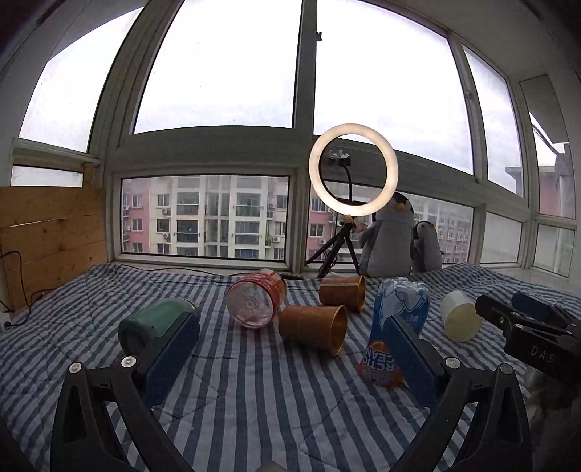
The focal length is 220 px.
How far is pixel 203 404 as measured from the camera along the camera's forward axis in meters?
0.170

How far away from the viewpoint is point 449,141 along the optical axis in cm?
74.6

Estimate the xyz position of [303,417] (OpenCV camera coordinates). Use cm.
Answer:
(1.1, 16.4, 16.8)

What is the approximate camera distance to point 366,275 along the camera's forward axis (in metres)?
0.665

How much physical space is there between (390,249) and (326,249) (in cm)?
20.1

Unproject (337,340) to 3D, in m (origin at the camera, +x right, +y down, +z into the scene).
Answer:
(0.068, 0.137, 0.303)

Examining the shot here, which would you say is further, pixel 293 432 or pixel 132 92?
pixel 132 92

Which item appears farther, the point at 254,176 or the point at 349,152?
the point at 254,176

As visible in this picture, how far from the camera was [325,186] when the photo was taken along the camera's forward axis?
0.616m

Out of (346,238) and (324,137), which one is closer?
(324,137)

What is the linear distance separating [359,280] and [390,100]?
754mm

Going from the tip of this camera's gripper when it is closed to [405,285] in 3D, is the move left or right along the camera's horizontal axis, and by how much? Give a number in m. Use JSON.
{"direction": "right", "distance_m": 0.119}

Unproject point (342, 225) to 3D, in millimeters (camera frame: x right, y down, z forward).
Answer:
(146, -60, 620)

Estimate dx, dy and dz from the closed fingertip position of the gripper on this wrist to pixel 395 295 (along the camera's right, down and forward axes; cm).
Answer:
(10.5, 1.4, 7.5)

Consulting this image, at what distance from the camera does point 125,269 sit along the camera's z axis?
492mm

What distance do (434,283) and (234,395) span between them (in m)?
0.619

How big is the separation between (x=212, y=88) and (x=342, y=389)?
0.851 m

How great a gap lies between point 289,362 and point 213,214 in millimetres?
566

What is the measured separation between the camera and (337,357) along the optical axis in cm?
27.3

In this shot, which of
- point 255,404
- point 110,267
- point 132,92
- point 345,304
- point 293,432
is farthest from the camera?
point 132,92

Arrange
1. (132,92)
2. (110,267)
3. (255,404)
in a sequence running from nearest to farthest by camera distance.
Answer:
(255,404) → (110,267) → (132,92)

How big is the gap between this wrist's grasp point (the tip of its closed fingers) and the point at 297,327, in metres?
0.170

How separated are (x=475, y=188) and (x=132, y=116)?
141.6cm

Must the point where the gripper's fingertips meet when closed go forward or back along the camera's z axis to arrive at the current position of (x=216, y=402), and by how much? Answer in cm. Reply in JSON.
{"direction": "forward", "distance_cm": 4.5}

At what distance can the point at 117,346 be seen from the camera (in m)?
0.216

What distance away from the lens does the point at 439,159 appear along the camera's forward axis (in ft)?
2.486

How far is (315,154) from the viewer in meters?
0.579
